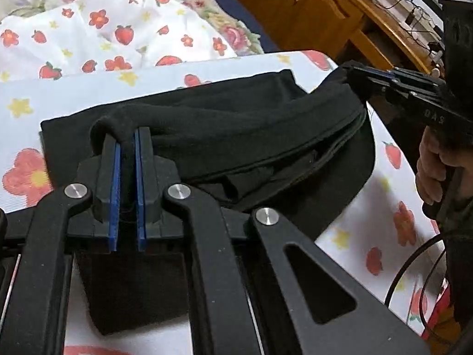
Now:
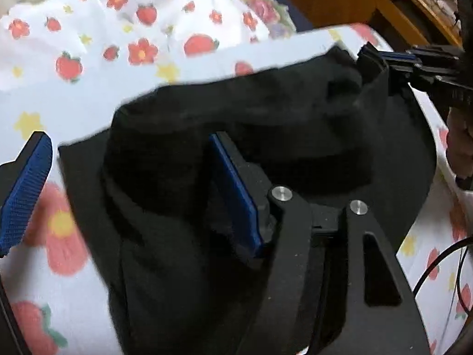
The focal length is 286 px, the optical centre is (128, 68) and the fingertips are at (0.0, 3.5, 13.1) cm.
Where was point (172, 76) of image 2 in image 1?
[132, 81]
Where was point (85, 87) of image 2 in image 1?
[66, 86]
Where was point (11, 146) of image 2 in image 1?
[6, 122]
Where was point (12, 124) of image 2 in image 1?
[7, 107]
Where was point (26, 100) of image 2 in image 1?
[19, 89]
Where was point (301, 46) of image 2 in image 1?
[247, 66]
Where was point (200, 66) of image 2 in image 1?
[155, 74]
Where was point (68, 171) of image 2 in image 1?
[47, 140]
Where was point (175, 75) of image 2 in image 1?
[135, 80]
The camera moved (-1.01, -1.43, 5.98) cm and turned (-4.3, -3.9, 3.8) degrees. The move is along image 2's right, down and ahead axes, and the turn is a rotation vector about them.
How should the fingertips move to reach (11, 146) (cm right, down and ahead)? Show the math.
In image 1: (6, 122)
Lens distortion: large, but it mostly cancels out here
Corrected for the turn = (6, 122) rotated by (4.3, 3.9, -3.8) degrees = (33, 106)
Disparity in y = 106 - 146 = -40 px
Pixels from centre = 106 - 68 = 38 px
Depth = (focal length * move down - pixels from centre * move ahead) / disparity = (286 * (-1.43) - 38 * 5.98) / (-40) = (-408.98 - 227.24) / (-40) = -636.22 / (-40) = 15.9 cm
Right of the camera ~ -7.1 cm
Down from the camera ~ 4.8 cm
From the fingertips = (right, down, depth) - fingertips = (-7.1, 4.8, 15.9) - (0.0, 3.5, 13.1) = (-7.1, 1.3, 2.8) cm
If I closed now, would that point be between the fingertips? no
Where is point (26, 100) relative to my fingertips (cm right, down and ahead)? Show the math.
In image 1: (19, 89)
Lens distortion: small
Corrected for the turn = (19, 89) rotated by (4.3, 3.9, -3.8) degrees = (42, 74)
Disparity in y = 74 - 100 = -26 px
Pixels from centre = 74 - 68 = 6 px
Depth = (focal length * move down - pixels from centre * move ahead) / disparity = (286 * (-1.43) - 6 * 5.98) / (-26) = (-408.98 - 35.88) / (-26) = -444.86 / (-26) = 17.1 cm
Right of the camera ~ -6.4 cm
Down from the camera ~ 2.0 cm
From the fingertips = (right, down, depth) - fingertips = (-6.4, 2.0, 17.1) - (0.0, 3.5, 13.1) = (-6.4, -1.5, 4.0) cm
If I closed now, would that point be between the fingertips? no
